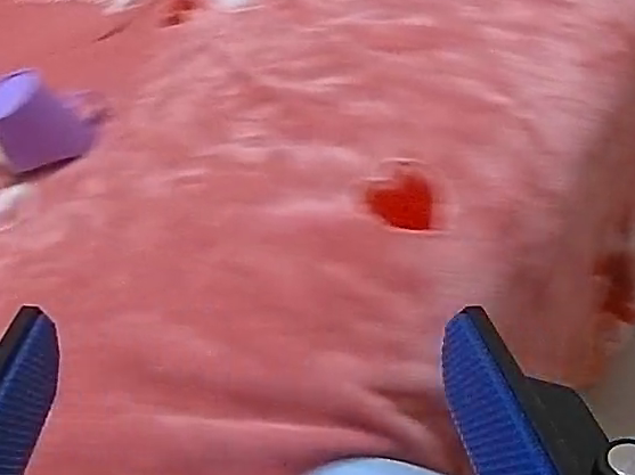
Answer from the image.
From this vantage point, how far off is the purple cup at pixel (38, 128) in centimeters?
Approximately 47.5 cm.

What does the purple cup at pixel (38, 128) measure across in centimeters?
Approximately 5.9 cm.

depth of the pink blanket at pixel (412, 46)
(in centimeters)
Approximately 47.6 cm.

